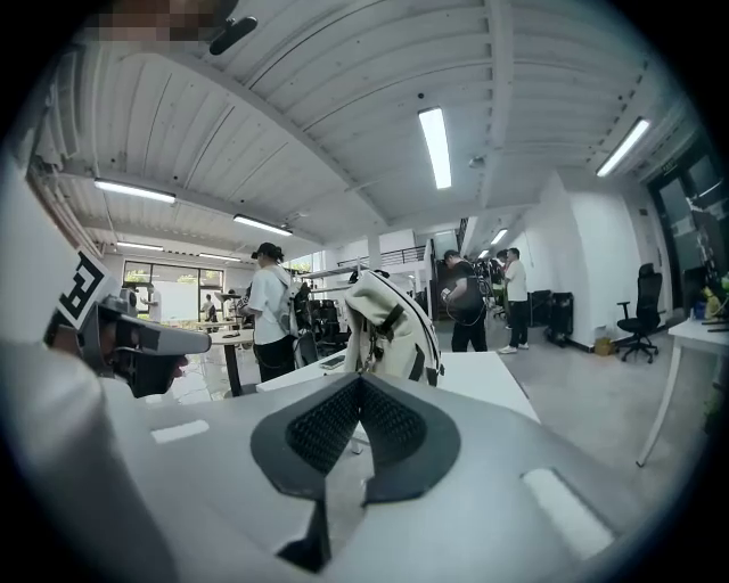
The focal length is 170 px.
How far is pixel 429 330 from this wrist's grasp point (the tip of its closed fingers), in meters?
0.455

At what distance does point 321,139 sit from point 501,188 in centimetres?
295.2

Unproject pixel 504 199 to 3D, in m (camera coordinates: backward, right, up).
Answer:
(-2.510, 2.719, 1.718)

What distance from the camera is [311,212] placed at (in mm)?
3073

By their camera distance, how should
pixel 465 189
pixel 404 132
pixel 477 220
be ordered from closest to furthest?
pixel 404 132, pixel 465 189, pixel 477 220

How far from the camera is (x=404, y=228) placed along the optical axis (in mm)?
3482

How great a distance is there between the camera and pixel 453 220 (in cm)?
304.4

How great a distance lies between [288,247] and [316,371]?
15.714 feet

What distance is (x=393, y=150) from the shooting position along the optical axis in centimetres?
176.4

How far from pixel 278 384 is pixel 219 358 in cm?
348.2

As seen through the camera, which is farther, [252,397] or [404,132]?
[404,132]

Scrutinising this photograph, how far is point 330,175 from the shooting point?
1.971 meters

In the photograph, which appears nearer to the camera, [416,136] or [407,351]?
[407,351]

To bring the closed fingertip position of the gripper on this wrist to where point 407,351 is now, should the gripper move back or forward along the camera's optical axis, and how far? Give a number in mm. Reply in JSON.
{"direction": "forward", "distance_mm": 305}

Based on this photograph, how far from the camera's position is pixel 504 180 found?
2016mm

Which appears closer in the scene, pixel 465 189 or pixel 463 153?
pixel 463 153

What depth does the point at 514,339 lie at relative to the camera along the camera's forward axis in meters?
2.208

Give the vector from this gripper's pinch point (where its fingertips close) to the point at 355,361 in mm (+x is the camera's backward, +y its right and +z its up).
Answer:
(-429, -14, -184)

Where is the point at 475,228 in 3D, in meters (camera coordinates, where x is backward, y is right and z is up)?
(-3.557, 2.721, 1.466)

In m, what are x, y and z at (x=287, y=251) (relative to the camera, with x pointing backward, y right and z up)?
(-4.826, -2.238, 1.142)

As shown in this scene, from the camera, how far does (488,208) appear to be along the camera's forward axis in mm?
2685

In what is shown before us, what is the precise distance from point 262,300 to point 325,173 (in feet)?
6.361

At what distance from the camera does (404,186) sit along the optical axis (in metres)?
2.506

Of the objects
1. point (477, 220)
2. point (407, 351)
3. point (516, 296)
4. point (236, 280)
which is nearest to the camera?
point (407, 351)

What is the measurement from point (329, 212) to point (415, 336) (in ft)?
10.668

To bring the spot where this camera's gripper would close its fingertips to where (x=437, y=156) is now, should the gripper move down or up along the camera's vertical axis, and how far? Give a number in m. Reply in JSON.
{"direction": "up", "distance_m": 1.399}

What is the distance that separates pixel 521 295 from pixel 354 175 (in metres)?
3.107
